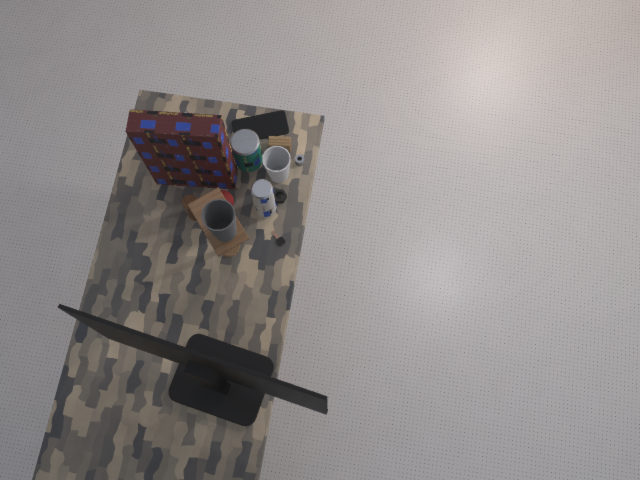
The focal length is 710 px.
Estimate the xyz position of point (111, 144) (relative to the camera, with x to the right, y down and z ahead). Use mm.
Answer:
(-758, -347, 2573)

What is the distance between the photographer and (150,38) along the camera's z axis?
8.898 ft

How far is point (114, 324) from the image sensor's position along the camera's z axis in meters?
1.316

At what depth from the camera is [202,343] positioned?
1710mm

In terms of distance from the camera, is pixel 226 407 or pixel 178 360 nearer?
pixel 178 360

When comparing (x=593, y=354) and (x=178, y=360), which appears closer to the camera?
(x=178, y=360)

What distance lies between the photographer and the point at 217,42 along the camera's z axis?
270.3cm

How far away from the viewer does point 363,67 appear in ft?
8.731

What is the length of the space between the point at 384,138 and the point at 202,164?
1.022m

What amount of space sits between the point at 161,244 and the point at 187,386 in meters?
0.369

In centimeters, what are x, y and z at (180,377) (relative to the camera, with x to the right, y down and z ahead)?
(-33.2, 32.7, 168.5)

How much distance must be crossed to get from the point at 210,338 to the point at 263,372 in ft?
0.506

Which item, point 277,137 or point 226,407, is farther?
point 277,137

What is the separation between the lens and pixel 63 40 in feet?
8.903

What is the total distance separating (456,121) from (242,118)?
3.247 feet

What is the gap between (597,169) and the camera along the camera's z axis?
252.0 cm

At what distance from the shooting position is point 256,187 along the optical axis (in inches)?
67.02
